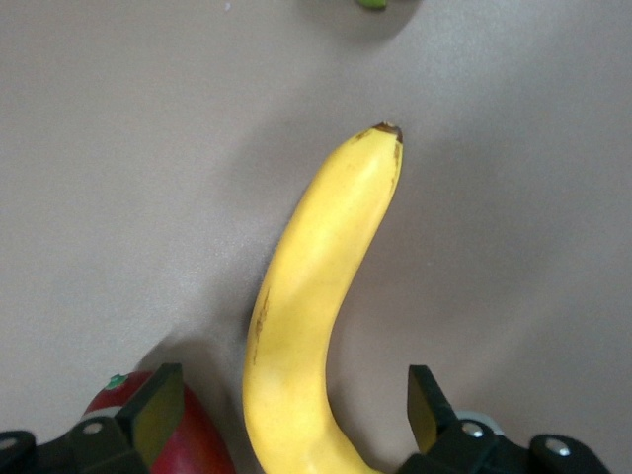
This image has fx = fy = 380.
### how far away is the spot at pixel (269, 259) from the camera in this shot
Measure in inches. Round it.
~8 in

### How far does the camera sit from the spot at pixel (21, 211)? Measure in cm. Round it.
~20 cm

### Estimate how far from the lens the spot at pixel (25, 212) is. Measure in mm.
~195 mm

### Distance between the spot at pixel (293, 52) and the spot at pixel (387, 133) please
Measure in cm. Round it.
~7 cm

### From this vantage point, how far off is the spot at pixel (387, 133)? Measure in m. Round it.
~0.17 m

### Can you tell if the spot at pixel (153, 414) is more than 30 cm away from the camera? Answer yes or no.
no

